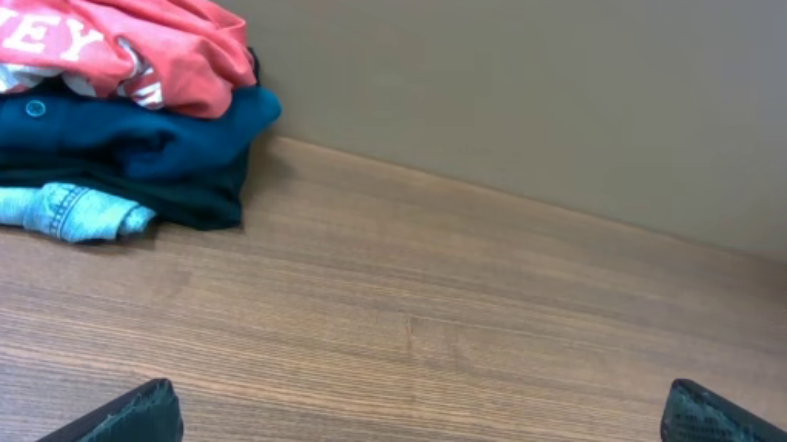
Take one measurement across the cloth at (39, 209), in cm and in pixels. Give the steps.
Actual size ~ 3.1 cm
Endpoints: (35, 230), (45, 184)
Size in the image = sqrt((45 - 35)**2 + (230 - 184)**2) = 47 px
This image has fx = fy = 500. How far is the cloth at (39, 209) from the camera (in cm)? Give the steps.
Distance = focal length * actual size / size in the image = 500 * 3.1 / 47 = 33.0 cm
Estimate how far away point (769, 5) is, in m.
0.540
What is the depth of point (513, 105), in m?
0.590
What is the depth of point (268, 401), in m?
0.284
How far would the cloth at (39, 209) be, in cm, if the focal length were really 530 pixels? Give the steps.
Distance = focal length * actual size / size in the image = 530 * 3.1 / 47 = 35.0 cm
